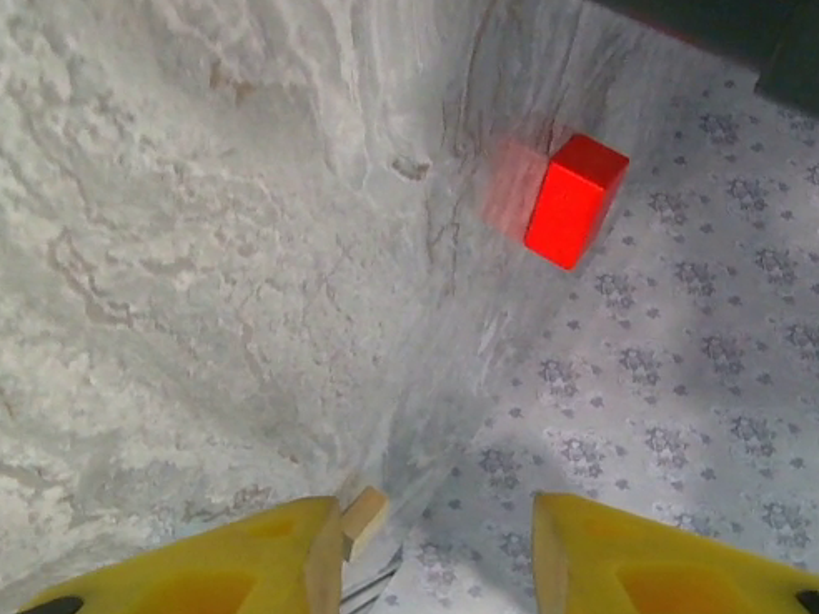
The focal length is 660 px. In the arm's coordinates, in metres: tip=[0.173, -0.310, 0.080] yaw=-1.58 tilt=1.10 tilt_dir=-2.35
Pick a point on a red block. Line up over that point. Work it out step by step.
Red block: at (585, 175)
Going straight down, the gripper lands at: (113, 289)
Error right in the image ≈ 0.179 m
Error up in the image ≈ -0.152 m, after correcting for the viewing angle (in raw pixels, the point is above the landing spot)
Image right, in the arm's axes = (cos(yaw), sin(yaw)) = (cos(-1.58), sin(-1.58)) = (-0.009, -1.000)
Image up, in the arm's axes = (-sin(yaw), cos(yaw)) = (1.000, -0.009)
Move = error right × image right + error up × image up = 0.179 × (-0.009, -1.000) + (-0.152) × (1.000, -0.009) = (-0.154, -0.178) m
New position = tip + move = (0.173, -0.310) + (-0.154, -0.178) = (0.019, -0.488) m
Length of the move = √((-0.154)² + (-0.178)²) = 0.235 m
Already lined up (within 0.02 m)? 0.235 ≥ 0.02, so no
